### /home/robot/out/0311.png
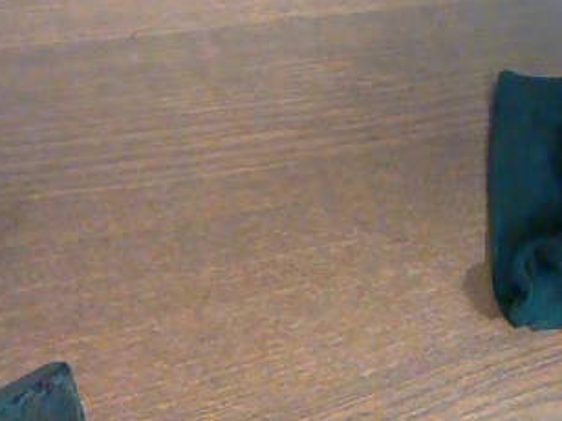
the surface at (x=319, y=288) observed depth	0.309 m.
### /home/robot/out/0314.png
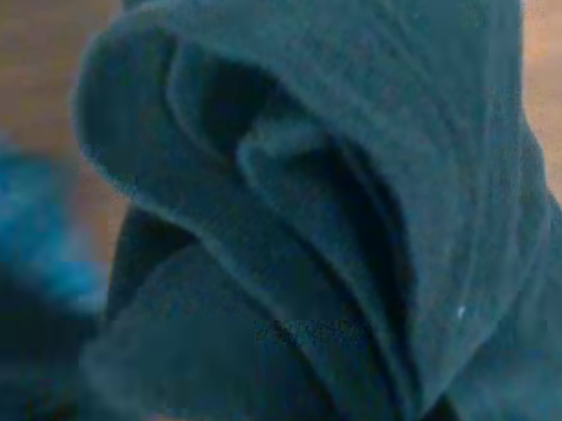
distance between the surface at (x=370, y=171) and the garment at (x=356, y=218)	0.008 m.
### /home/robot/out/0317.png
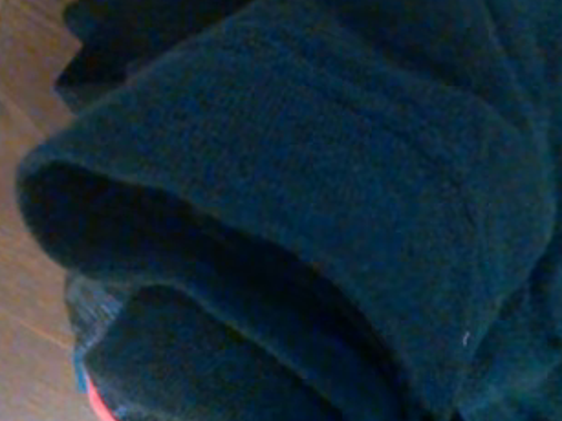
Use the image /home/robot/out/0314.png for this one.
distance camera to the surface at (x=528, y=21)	0.385 m.
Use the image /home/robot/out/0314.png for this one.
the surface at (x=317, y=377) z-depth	0.090 m.
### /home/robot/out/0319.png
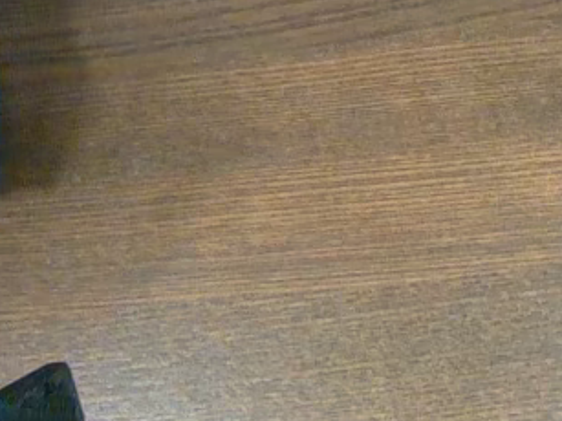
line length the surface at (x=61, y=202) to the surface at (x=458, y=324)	0.169 m.
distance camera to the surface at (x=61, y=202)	0.262 m.
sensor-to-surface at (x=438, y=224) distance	0.227 m.
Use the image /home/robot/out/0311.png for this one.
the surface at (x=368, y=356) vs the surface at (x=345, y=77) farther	The surface at (x=345, y=77).
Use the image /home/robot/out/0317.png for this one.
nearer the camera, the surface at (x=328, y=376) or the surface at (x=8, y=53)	The surface at (x=328, y=376).
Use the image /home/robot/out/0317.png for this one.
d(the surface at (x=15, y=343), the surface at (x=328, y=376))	0.326 m.
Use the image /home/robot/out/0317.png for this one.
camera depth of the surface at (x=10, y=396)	0.370 m.
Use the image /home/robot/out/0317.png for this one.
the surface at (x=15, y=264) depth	0.366 m.
